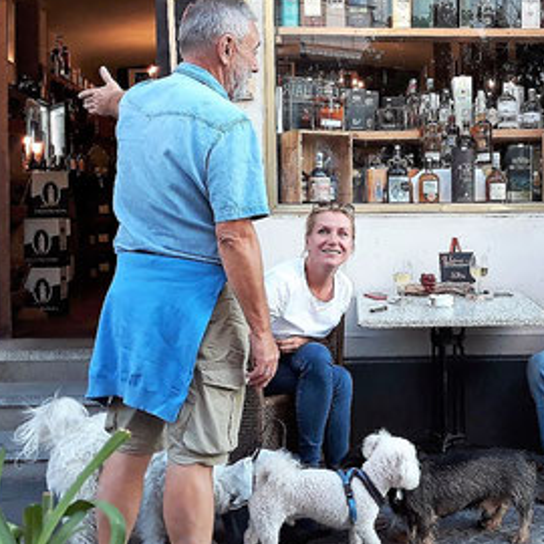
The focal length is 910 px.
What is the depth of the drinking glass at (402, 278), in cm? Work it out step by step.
Opposite edges: (403, 260), (403, 295)
Actual span ~ 17.2 cm
Span in the image = 295 - 260 = 35 px
Depth = focal length * actual span / span in the image = 910 * 17.2 / 35 = 447.2 cm
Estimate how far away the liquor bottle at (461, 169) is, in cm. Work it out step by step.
Opposite edges: (463, 136), (463, 202)
Actual span ~ 36.5 cm
Span in the image = 202 - 136 = 66 px
Depth = focal length * actual span / span in the image = 910 * 36.5 / 66 = 503.3 cm
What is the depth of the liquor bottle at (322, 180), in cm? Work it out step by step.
Opposite edges: (320, 150), (320, 204)
Actual span ~ 28.9 cm
Span in the image = 204 - 150 = 54 px
Depth = focal length * actual span / span in the image = 910 * 28.9 / 54 = 487.0 cm
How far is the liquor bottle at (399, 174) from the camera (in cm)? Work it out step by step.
Opposite edges: (397, 145), (400, 203)
Actual span ~ 31.7 cm
Span in the image = sqrt((400 - 397)**2 + (203 - 145)**2) = 58 px
Depth = focal length * actual span / span in the image = 910 * 31.7 / 58 = 497.4 cm
